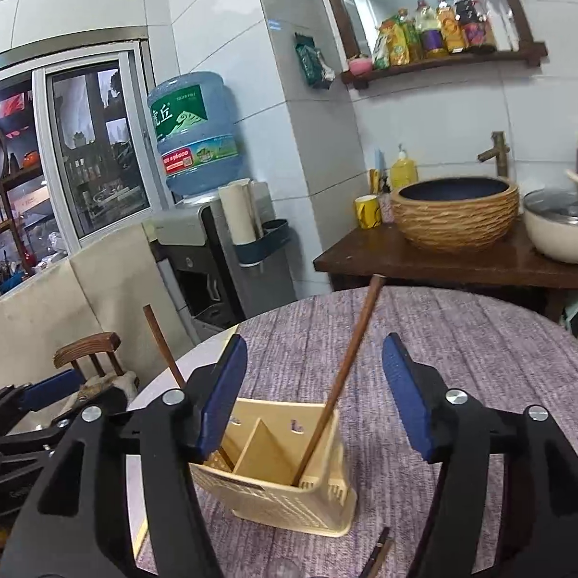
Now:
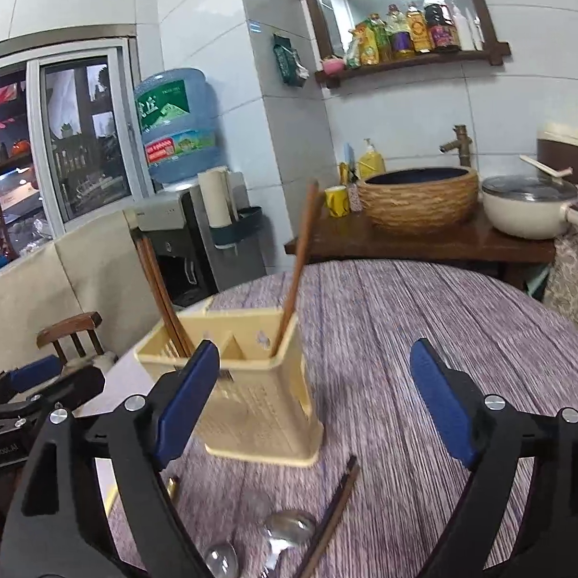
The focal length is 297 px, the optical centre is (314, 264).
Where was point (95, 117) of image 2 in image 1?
[109, 125]
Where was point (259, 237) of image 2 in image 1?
[286, 251]
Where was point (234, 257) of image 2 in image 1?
[260, 274]
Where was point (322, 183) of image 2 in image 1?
[352, 192]
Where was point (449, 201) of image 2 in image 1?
[490, 220]
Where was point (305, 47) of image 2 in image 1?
[329, 46]
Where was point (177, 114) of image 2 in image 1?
[194, 122]
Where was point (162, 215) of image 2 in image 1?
[182, 230]
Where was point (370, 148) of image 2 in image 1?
[402, 154]
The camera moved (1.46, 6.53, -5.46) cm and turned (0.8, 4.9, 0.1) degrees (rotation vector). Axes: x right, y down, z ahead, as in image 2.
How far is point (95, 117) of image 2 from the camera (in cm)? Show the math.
In image 1: (109, 125)
Lens distortion: too large to triangulate
Depth ≈ 81.2 cm
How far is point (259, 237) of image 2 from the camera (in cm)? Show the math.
In image 1: (286, 251)
Lens distortion: small
With the camera's turn undone = (286, 251) rotated by (-0.8, -4.9, -0.1) degrees = (260, 255)
Parallax in y = 255 - 237 = 18 px
Pixels from centre = 255 - 264 = -9 px
Depth = (focal length × move down - pixels from centre × move ahead) / parallax = (297 × 6.53 - (-9) × (-5.46)) / 18 = (1939.41 - 49.14) / 18 = 1890.27 / 18 = 105.0 cm
